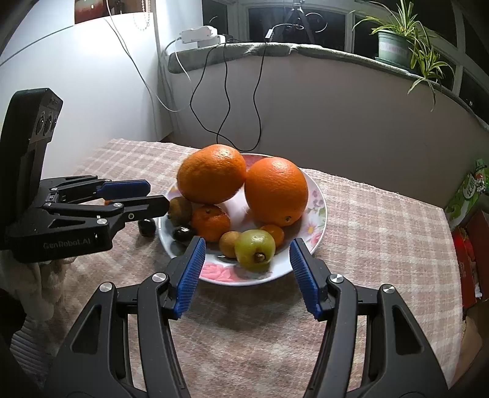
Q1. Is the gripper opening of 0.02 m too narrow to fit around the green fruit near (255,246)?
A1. yes

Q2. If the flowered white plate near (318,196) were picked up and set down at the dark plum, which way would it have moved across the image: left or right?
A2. left

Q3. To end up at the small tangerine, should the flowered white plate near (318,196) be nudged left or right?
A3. left

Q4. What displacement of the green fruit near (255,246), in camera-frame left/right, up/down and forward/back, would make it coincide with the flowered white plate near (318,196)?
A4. 0.072 m right / 0.037 m up / 0.058 m forward

